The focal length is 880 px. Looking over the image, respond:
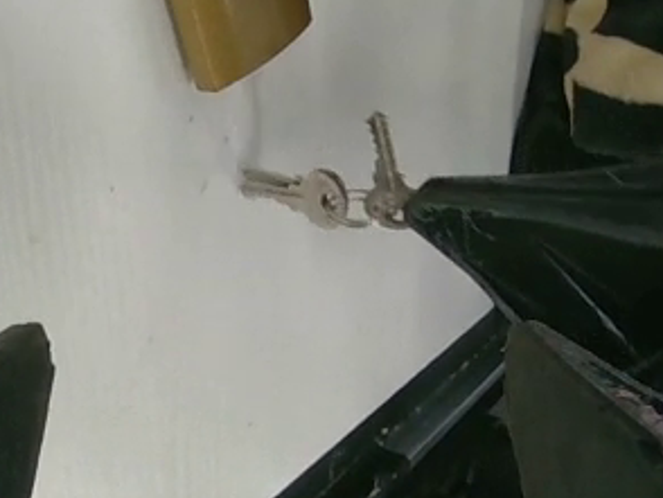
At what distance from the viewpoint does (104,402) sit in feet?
0.902

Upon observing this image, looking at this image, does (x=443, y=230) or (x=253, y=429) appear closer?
(x=443, y=230)

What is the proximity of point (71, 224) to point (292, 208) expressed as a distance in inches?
4.39

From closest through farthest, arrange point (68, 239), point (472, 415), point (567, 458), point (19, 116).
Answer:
point (567, 458) → point (19, 116) → point (68, 239) → point (472, 415)

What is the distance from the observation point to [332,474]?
0.424m

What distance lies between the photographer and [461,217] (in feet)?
0.855

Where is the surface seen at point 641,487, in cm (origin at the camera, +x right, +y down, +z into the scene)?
(3.1, 2.4, 9.2)

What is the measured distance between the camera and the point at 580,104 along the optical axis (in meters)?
0.510

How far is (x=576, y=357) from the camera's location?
0.125m

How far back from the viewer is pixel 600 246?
0.814 ft

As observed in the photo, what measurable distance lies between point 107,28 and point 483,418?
38.8 centimetres

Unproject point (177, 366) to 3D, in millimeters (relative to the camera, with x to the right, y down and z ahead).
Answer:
(-53, 40, 302)

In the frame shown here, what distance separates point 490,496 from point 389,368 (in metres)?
0.133

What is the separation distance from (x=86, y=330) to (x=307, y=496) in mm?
180

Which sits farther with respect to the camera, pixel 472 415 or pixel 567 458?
pixel 472 415

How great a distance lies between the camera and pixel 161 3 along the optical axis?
260 millimetres

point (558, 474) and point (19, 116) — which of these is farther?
point (19, 116)

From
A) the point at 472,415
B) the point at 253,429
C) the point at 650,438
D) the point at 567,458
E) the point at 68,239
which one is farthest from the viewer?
the point at 472,415

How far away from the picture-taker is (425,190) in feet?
0.875

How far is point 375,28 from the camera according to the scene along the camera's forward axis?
37.0cm

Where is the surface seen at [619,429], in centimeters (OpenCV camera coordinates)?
(3.1, 2.0, 9.9)

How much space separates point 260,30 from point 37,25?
7.7 centimetres

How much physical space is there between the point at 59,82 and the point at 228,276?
107mm
